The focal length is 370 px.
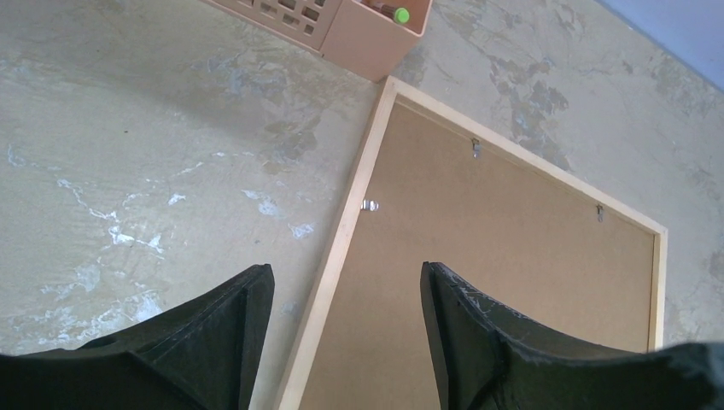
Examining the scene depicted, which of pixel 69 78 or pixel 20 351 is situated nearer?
pixel 20 351

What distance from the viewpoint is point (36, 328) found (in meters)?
0.254

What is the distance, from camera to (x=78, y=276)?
267 mm

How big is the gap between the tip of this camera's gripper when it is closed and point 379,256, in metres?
0.208

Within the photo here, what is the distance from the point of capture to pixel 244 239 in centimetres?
31.2

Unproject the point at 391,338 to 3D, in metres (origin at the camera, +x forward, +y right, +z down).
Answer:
(0.347, 0.023, 0.123)

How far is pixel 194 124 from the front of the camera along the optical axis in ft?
1.014

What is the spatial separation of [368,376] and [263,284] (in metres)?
0.242

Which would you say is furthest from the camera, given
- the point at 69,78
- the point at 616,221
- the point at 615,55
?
the point at 615,55

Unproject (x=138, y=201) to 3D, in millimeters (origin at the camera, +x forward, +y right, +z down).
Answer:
(287, -180, -6)

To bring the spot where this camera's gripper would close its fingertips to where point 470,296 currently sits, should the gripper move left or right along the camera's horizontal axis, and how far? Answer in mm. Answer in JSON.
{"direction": "right", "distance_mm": 37}

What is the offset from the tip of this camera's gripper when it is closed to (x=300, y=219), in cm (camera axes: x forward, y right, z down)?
(18.3, -5.3, -1.5)

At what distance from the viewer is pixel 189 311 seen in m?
0.092

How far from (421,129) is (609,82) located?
0.324m

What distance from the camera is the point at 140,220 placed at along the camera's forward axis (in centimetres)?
28.5

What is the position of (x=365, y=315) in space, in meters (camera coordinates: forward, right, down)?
(0.341, -0.002, 0.099)

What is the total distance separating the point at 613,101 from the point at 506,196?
24.8cm

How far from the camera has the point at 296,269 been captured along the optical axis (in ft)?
1.064

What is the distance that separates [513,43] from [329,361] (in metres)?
0.425

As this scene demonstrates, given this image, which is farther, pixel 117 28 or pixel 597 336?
pixel 597 336

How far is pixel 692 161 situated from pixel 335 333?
0.608 meters

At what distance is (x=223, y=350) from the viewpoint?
96mm

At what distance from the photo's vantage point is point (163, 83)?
0.999 feet

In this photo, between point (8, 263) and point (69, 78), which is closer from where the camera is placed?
point (8, 263)

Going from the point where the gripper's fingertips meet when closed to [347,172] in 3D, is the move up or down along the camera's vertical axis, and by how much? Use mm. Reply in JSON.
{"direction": "up", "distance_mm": 60}

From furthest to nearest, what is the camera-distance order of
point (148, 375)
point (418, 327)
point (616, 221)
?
point (616, 221) → point (418, 327) → point (148, 375)

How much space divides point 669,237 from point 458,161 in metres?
0.363
